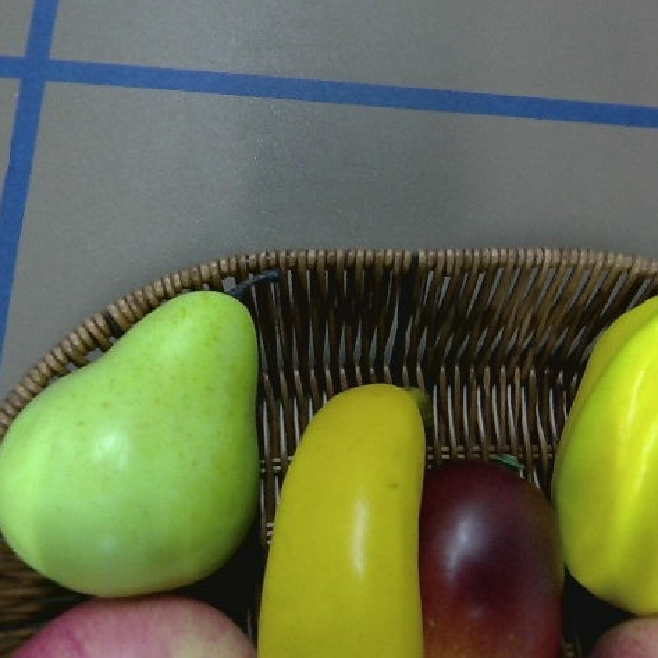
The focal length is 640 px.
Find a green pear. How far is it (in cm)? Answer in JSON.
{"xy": [124, 476], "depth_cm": 16.1}
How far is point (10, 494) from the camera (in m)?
0.165
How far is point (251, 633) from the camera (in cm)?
21.5
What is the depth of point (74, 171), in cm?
26.2
